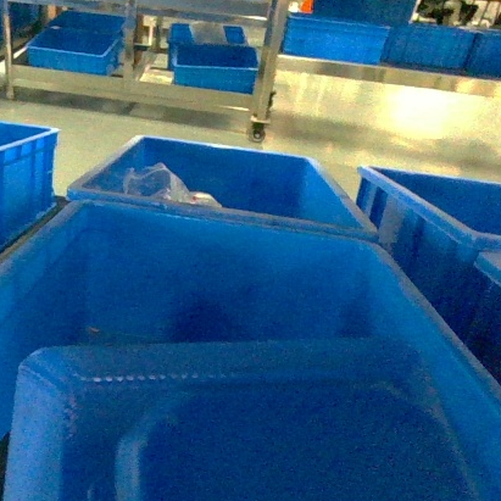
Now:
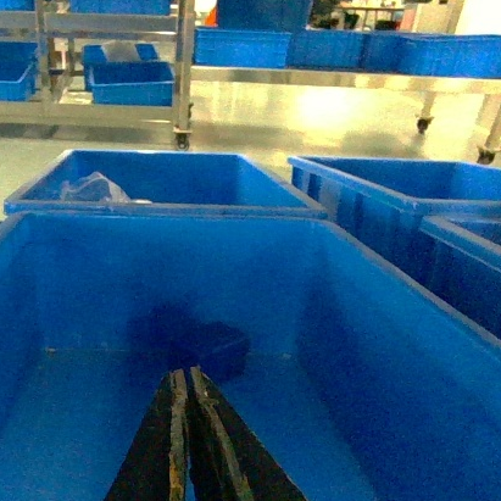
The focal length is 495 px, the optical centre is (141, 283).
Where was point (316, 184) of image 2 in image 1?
[381, 200]
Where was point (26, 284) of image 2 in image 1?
[78, 268]
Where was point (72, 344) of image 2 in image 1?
[114, 327]
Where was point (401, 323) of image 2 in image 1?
[423, 361]
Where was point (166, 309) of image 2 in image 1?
[206, 307]
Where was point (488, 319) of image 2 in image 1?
out of view
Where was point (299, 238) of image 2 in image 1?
[345, 257]
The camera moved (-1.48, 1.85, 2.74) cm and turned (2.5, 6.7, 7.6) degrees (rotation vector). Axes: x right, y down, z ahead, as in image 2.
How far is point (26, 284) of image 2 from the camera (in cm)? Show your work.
In image 1: (78, 268)
Lens distortion: small
With the camera's turn undone = (78, 268) rotated by (-2.5, -6.7, -7.6) degrees = (18, 302)
Shift in y = 302 - 284 = 18 px
Pixels from centre = 302 - 283 = 19 px
Depth = (focal length * move down - pixels from centre * move ahead) / shift = (495 * 1.85 - 19 * 2.74) / 18 = (915.75 - 52.06) / 18 = 863.69 / 18 = 48.0 cm
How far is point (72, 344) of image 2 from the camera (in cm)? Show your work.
In image 1: (114, 327)
Lens distortion: small
With the camera's turn undone = (114, 327) rotated by (-2.5, -6.7, -7.6) degrees = (63, 357)
Shift in y = 357 - 344 = 13 px
Pixels from centre = 357 - 283 = 74 px
Depth = (focal length * move down - pixels from centre * move ahead) / shift = (495 * 1.85 - 74 * 2.74) / 13 = (915.75 - 202.76) / 13 = 712.99 / 13 = 54.8 cm
